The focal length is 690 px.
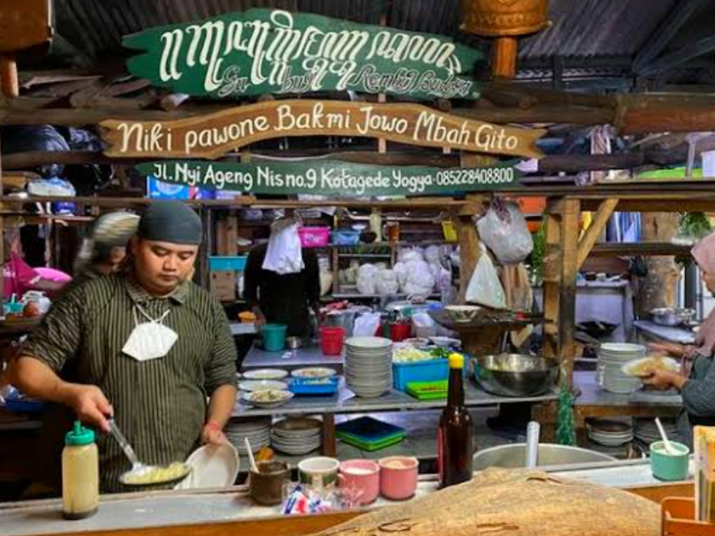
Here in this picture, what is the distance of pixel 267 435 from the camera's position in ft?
15.0

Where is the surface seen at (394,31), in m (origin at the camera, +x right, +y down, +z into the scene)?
(0.27, -1.72, 5.00)

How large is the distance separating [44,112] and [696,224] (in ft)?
16.2

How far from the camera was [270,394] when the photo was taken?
174 inches

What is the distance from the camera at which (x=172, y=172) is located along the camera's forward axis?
4.92 m

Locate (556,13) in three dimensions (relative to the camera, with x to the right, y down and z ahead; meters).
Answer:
(2.13, -2.72, 7.25)

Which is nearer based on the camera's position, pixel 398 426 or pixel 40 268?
pixel 398 426

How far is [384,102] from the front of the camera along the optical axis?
5137mm

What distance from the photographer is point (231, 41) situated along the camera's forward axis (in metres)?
4.91

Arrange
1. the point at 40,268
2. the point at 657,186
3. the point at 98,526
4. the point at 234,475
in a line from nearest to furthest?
1. the point at 98,526
2. the point at 234,475
3. the point at 657,186
4. the point at 40,268

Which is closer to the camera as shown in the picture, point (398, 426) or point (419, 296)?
point (398, 426)

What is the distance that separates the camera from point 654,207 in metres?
4.59

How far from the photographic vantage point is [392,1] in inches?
271

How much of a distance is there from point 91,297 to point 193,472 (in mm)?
878

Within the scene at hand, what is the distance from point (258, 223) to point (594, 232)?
8.05 meters

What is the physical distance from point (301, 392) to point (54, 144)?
3.08 m

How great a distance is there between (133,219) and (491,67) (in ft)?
6.73

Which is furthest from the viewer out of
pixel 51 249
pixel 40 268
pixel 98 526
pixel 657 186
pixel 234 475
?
pixel 51 249

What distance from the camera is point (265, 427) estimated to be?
15.0ft

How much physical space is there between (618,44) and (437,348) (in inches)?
212

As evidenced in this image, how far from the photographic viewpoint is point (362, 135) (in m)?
5.12

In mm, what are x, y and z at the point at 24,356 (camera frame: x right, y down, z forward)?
(-1266, 338, 2699)

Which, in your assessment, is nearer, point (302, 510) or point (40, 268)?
point (302, 510)
